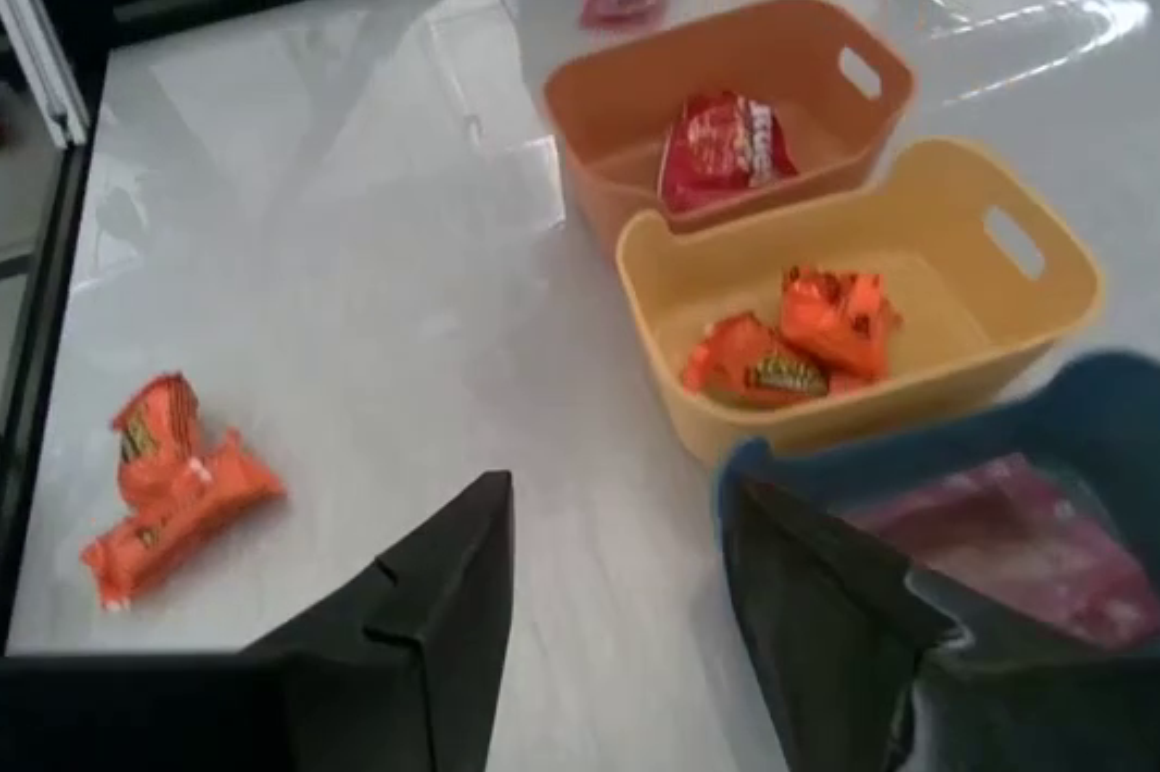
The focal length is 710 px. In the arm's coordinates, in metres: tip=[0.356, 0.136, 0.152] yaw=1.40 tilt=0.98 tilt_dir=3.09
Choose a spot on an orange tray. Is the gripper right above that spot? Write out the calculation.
Orange tray: at (989, 309)
Going straight down, the gripper lands at: (673, 705)
Error right in the picture ≈ 0.139 m
Error up in the picture ≈ 0.141 m
Picture right, in the arm's axes = (cos(yaw), sin(yaw)) = (cos(1.40), sin(1.40)) = (0.170, 0.985)
Picture up, in the arm's axes = (-sin(yaw), cos(yaw)) = (-0.985, 0.170)
Move = error right * picture right + error up * picture up = 0.139 * (0.170, 0.985) + 0.141 * (-0.985, 0.170) = (-0.115, 0.161) m
Target = tip + move = (0.356, 0.136) + (-0.115, 0.161) = (0.241, 0.297) m
Distance to move = sqrt((-0.115)^2 + 0.161^2) = 0.198 m
Lined up (within 0.02 m)? 0.198 >= 0.02, so no
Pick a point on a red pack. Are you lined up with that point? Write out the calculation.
Red pack: at (727, 148)
Going straight down, the gripper lands at: (673, 705)
Error right in the picture ≈ 0.048 m
Error up in the picture ≈ 0.245 m
Picture right, in the arm's axes = (cos(yaw), sin(yaw)) = (cos(1.40), sin(1.40)) = (0.170, 0.985)
Picture up, in the arm's axes = (-sin(yaw), cos(yaw)) = (-0.985, 0.170)
Move = error right * picture right + error up * picture up = 0.048 * (0.170, 0.985) + 0.245 * (-0.985, 0.170) = (-0.233, 0.089) m
Target = tip + move = (0.356, 0.136) + (-0.233, 0.089) = (0.123, 0.225) m
Distance to move = sqrt((-0.233)^2 + 0.089^2) = 0.249 m
Lined up (within 0.02 m)? 0.249 >= 0.02, so no
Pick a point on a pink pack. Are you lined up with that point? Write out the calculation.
Pink pack: at (989, 525)
Going straight down, the gripper lands at: (673, 705)
Error right in the picture ≈ 0.112 m
Error up in the picture ≈ 0.052 m
Picture right, in the arm's axes = (cos(yaw), sin(yaw)) = (cos(1.40), sin(1.40)) = (0.170, 0.985)
Picture up, in the arm's axes = (-sin(yaw), cos(yaw)) = (-0.985, 0.170)
Move = error right * picture right + error up * picture up = 0.112 * (0.170, 0.985) + 0.052 * (-0.985, 0.170) = (-0.032, 0.119) m
Target = tip + move = (0.356, 0.136) + (-0.032, 0.119) = (0.324, 0.255) m
Distance to move = sqrt((-0.032)^2 + 0.119^2) = 0.123 m
Lined up (within 0.02 m)? 0.123 >= 0.02, so no
